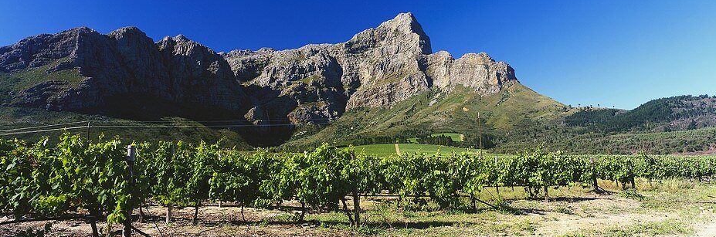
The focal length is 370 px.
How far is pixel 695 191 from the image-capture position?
2918 cm

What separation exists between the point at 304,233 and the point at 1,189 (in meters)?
8.38

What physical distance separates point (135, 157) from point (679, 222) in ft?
66.4

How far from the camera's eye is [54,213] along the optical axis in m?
8.87

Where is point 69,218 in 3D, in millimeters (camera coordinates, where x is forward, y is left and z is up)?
(8744, 6769, -2359)

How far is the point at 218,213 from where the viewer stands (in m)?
18.7

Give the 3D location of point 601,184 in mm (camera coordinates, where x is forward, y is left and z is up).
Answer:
(34857, -22980, -6304)

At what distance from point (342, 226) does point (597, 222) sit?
1099 centimetres

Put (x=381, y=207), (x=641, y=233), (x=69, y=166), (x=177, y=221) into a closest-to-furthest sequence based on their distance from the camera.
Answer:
1. (x=69, y=166)
2. (x=641, y=233)
3. (x=177, y=221)
4. (x=381, y=207)

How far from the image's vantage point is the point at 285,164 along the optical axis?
16269 millimetres

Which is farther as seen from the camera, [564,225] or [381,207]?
[381,207]

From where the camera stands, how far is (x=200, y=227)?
14506 mm

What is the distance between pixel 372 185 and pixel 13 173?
14215 millimetres

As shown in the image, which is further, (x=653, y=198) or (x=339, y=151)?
(x=653, y=198)

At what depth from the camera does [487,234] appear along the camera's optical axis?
44.3 feet

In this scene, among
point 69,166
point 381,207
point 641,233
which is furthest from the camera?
point 381,207

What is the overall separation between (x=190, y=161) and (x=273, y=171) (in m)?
3.66

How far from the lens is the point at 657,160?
3964 centimetres

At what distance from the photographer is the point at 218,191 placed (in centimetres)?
1557

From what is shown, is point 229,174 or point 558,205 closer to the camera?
point 229,174

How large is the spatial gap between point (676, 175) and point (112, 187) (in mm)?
53688

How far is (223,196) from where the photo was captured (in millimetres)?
15607

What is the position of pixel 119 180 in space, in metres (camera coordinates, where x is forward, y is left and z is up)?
(8.70, 5.58, -1.45)
